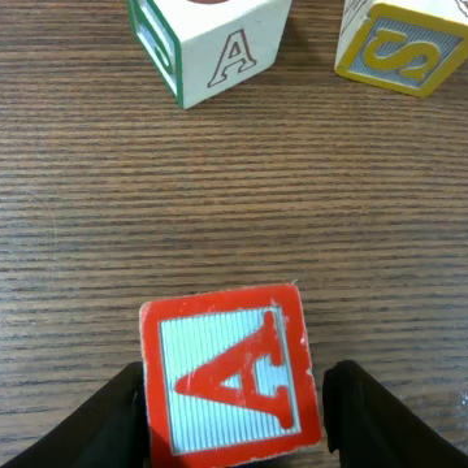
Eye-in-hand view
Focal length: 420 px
From the end effector fingertips to the cube @ column 408, row 39 it is 9.4 centimetres.
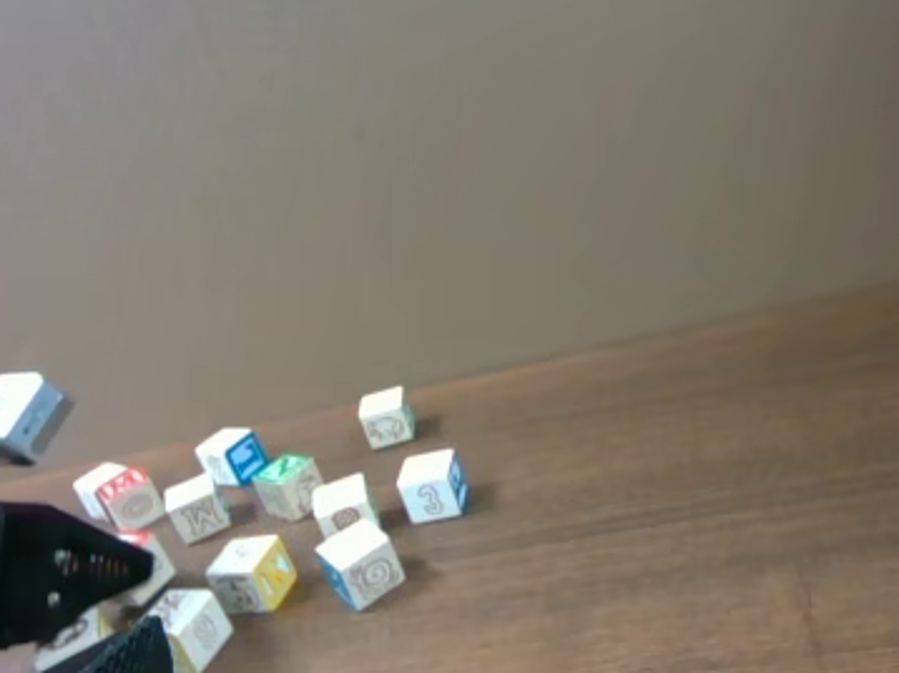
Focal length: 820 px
From the end effector fingertips to the yellow-sided cube @ column 254, row 571 it is 36.7 centimetres.
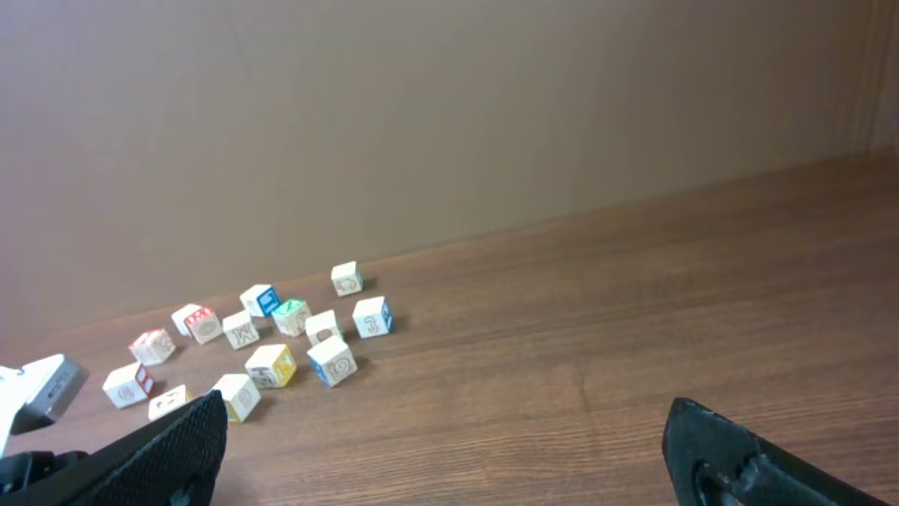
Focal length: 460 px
From the end effector fingertips to the yellow-sided cube @ column 270, row 364 it is 36.5 centimetres.
